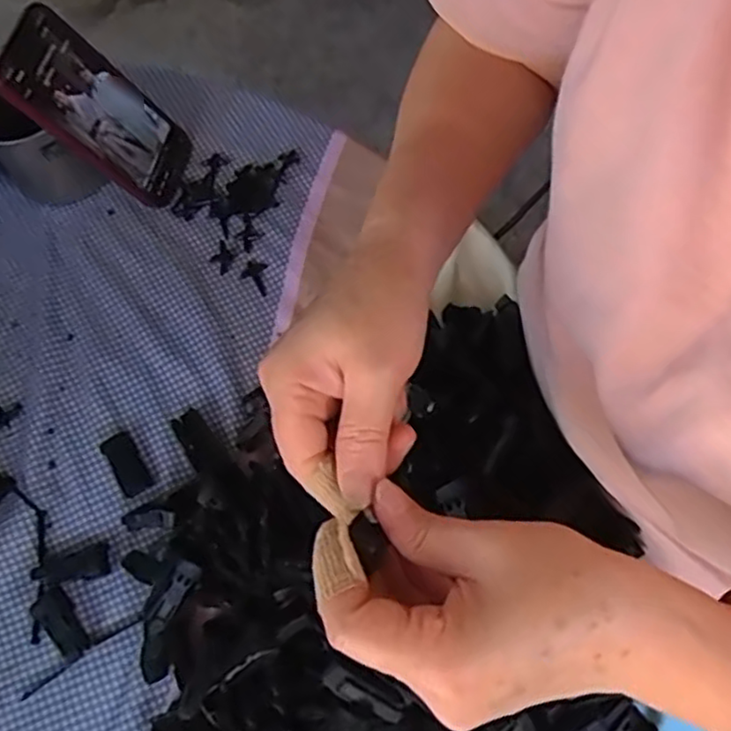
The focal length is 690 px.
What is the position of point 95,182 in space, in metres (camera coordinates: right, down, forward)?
(-0.230, -0.157, 0.581)

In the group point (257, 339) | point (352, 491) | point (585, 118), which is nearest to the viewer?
point (585, 118)

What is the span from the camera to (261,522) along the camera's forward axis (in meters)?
0.429

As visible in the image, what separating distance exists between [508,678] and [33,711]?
370 mm

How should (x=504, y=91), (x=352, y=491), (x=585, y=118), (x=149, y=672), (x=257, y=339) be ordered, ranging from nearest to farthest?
(x=585, y=118)
(x=352, y=491)
(x=504, y=91)
(x=149, y=672)
(x=257, y=339)

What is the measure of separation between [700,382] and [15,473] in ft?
1.538

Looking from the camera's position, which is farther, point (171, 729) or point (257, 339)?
point (257, 339)

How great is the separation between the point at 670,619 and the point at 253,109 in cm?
51.9

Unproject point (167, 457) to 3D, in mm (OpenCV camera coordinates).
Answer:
(-142, 65, 506)

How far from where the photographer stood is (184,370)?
52.9 centimetres

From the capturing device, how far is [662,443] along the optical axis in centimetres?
24.8

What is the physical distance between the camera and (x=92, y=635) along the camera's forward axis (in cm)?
47.2

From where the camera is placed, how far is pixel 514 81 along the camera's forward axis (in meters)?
0.332

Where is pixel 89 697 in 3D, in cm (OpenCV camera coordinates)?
(-17.6, 21.1, 46.0)

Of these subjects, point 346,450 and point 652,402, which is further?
point 346,450

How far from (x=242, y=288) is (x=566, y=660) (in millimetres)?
395

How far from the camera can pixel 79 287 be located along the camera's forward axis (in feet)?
1.844

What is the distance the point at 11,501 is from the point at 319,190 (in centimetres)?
33.0

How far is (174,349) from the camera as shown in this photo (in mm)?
536

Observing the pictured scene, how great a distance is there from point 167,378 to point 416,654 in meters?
0.358

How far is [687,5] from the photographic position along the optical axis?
184 mm

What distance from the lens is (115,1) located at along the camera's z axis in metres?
1.803
